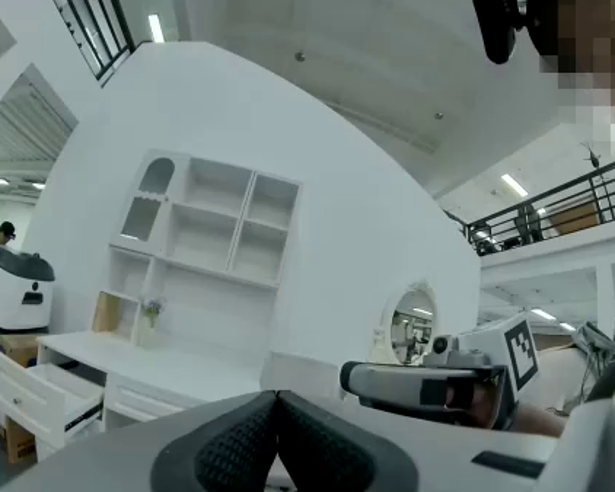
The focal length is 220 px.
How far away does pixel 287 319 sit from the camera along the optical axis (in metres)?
1.364

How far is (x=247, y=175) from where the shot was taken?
4.494 ft

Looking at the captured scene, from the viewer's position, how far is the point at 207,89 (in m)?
1.722

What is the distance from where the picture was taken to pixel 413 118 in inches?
175.97

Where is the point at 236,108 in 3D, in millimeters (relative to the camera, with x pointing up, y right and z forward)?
(1202, -562, 1719)

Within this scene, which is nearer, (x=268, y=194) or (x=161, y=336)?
(x=161, y=336)

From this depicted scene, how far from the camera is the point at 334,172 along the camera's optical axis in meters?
1.770

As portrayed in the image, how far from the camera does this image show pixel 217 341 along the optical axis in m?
1.211

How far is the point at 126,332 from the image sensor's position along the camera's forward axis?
3.388ft

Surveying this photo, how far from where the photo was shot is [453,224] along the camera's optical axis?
2.046m

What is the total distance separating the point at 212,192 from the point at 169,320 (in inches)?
36.35

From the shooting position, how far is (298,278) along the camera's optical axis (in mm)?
1454

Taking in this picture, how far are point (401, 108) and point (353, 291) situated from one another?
4.593 meters

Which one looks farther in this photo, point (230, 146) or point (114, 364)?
point (230, 146)

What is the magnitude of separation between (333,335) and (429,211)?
1.440 metres

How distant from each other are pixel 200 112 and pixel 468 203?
5015 mm

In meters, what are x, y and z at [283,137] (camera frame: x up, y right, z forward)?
(0.889, -0.176, 1.740)

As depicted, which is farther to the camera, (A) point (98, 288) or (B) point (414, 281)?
(B) point (414, 281)

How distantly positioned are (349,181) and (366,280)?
797 millimetres

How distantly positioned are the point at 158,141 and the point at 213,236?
0.957 m

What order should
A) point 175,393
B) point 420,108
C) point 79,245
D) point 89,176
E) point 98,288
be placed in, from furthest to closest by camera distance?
point 420,108, point 89,176, point 79,245, point 98,288, point 175,393

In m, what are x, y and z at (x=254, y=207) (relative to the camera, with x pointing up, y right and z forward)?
(0.277, -0.366, 1.517)

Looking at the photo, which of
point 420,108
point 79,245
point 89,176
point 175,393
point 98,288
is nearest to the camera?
point 175,393
